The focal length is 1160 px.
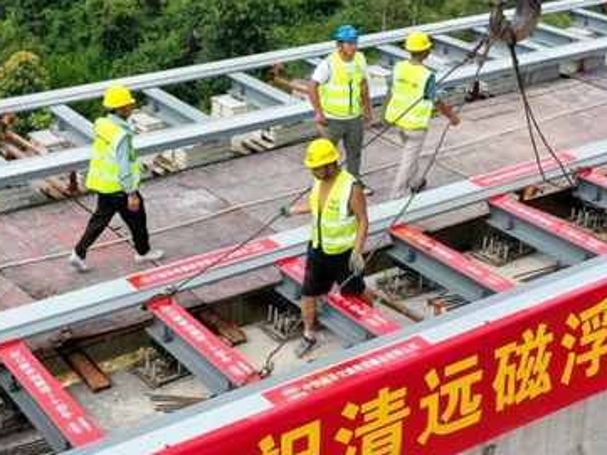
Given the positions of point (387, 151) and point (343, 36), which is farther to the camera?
point (387, 151)

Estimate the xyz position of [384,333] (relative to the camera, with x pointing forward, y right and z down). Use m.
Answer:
(8.22, 0.57, 0.75)

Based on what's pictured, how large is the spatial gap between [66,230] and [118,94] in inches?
76.6

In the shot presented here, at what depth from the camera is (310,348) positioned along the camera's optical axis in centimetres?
876

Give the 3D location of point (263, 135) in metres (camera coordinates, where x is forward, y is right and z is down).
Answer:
(13.19, -0.46, -1.05)

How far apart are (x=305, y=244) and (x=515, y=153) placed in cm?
428

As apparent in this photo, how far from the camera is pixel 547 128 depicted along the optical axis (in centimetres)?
1374

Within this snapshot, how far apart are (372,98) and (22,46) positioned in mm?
28681

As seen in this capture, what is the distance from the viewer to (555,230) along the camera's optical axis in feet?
33.3

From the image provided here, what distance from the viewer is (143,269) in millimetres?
10225

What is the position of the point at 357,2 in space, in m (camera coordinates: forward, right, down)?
(43.06, 1.99, -8.30)

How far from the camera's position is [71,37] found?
134ft

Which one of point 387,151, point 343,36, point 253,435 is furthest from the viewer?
point 387,151

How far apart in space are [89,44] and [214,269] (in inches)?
1297

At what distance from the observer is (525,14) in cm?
936

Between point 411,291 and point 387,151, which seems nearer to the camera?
point 411,291

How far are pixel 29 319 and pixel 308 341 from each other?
81.8 inches

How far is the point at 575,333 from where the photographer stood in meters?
8.30

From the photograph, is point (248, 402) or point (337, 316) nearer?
point (248, 402)

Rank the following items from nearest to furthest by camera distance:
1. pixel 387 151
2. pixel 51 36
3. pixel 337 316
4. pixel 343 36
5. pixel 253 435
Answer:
pixel 253 435, pixel 337 316, pixel 343 36, pixel 387 151, pixel 51 36

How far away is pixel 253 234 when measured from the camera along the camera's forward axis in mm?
10941

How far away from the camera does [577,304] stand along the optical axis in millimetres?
8162

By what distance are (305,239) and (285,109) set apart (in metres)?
3.52
